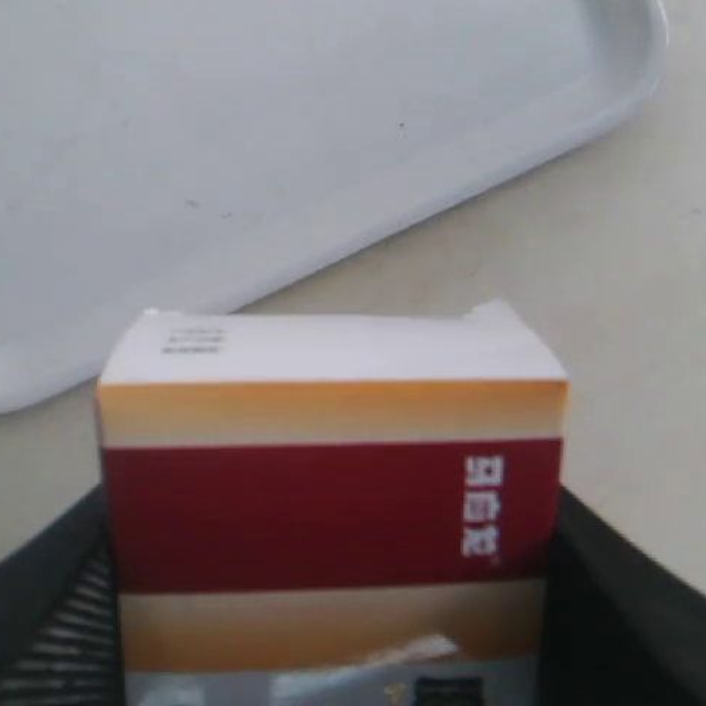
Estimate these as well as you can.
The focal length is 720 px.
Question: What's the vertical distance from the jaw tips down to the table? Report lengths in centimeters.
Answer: 11.5 cm.

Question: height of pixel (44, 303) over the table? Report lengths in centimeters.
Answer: 0.0 cm.

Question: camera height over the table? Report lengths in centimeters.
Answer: 23.2 cm.

